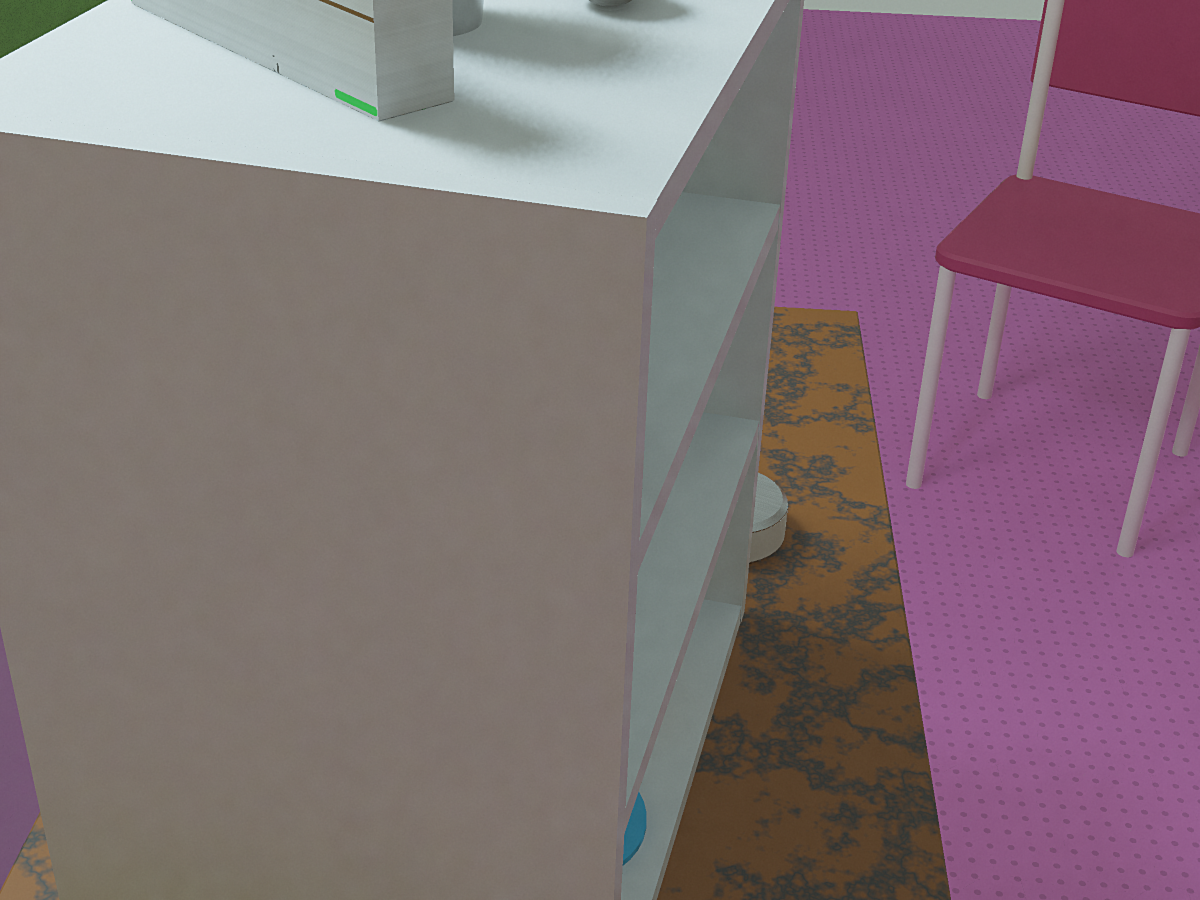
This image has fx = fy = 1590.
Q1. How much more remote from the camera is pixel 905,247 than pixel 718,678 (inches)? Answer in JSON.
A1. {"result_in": 106.7}

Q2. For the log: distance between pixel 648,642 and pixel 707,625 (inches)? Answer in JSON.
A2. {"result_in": 9.9}

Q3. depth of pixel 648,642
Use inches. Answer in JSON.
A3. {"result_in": 31.5}

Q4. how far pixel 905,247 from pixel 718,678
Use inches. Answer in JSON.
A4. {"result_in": 112.2}

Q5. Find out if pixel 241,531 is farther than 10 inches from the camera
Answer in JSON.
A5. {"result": true}

